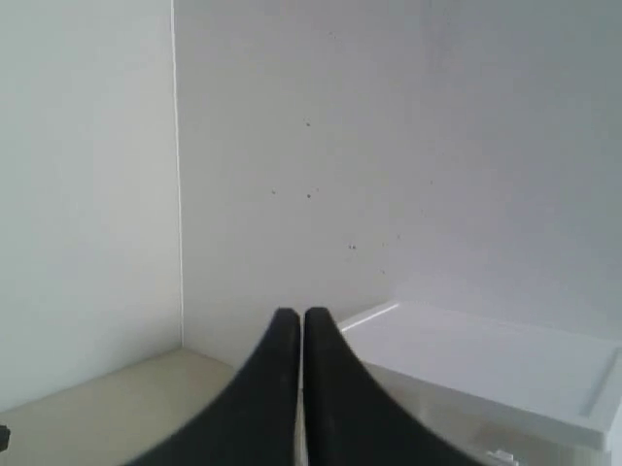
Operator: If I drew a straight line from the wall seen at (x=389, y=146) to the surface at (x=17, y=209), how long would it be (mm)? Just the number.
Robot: 673
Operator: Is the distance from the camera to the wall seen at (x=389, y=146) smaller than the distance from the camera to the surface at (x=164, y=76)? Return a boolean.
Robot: true
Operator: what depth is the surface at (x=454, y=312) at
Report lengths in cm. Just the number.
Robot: 76.9
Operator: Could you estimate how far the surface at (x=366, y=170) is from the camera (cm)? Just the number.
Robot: 83.5
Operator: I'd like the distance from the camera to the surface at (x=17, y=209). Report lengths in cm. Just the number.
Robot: 87.2
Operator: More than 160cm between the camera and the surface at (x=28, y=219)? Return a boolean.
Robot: false
